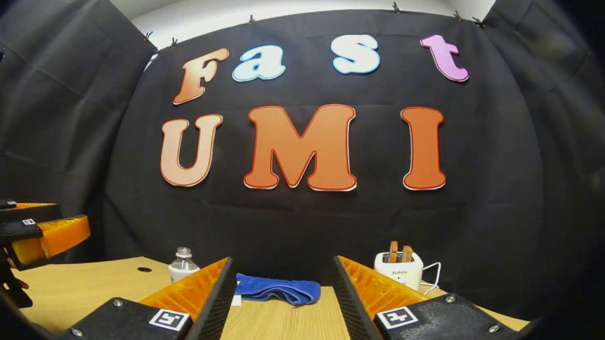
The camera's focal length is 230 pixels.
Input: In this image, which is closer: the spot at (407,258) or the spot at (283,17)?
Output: the spot at (407,258)
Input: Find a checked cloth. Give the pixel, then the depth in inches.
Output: can't see any checked cloth
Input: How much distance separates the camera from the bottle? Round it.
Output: about 13 inches
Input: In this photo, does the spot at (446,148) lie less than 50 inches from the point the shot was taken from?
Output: yes
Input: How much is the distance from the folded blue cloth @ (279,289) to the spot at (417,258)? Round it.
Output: about 15 inches
